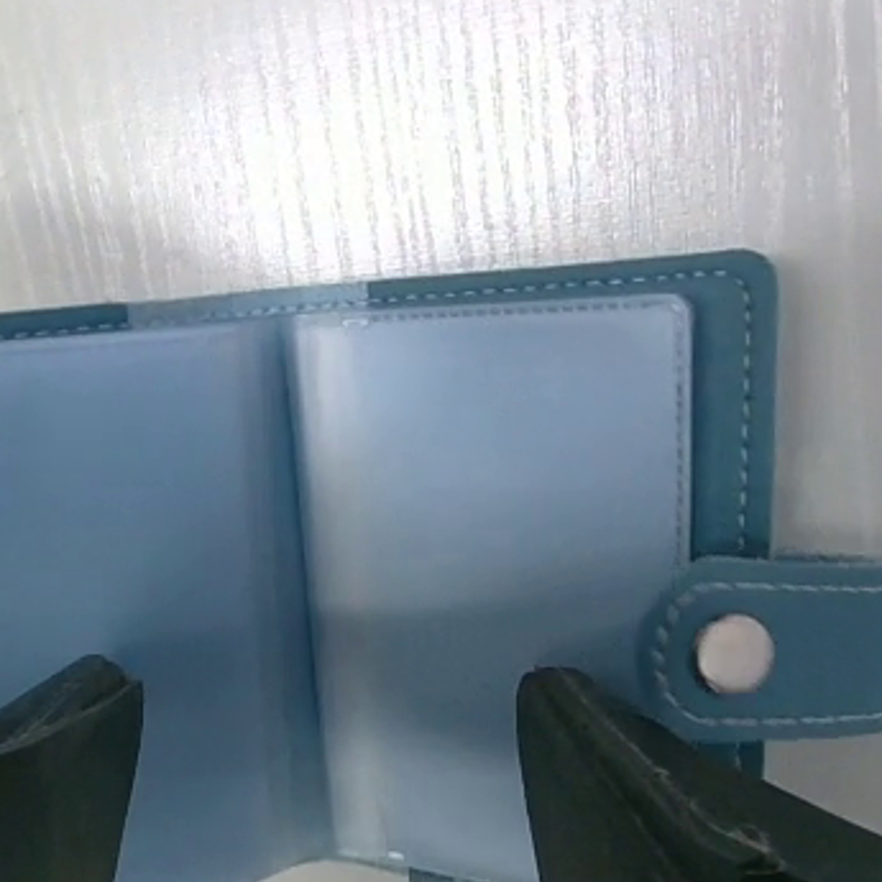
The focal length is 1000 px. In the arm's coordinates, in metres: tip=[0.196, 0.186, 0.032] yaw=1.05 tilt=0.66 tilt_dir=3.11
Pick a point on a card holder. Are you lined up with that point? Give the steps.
Card holder: pixel (328, 512)
Where the gripper would land, going straight down: (350, 668)
Error right in the image ≈ -0.004 m
Error up in the image ≈ 0.024 m
Image right, in the arm's axes = (cos(yaw), sin(yaw)) = (cos(1.05), sin(1.05)) = (0.498, 0.867)
Image up, in the arm's axes = (-sin(yaw), cos(yaw)) = (-0.867, 0.498)
Move = error right × image right + error up × image up = -0.004 × (0.498, 0.867) + 0.024 × (-0.867, 0.498) = (-0.023, 0.008) m
Target = tip + move = (0.196, 0.186) + (-0.023, 0.008) = (0.173, 0.194) m
Length of the move = √((-0.023)² + 0.008²) = 0.024 m
Lined up (within 0.02 m)? 0.024 ≥ 0.02, so no
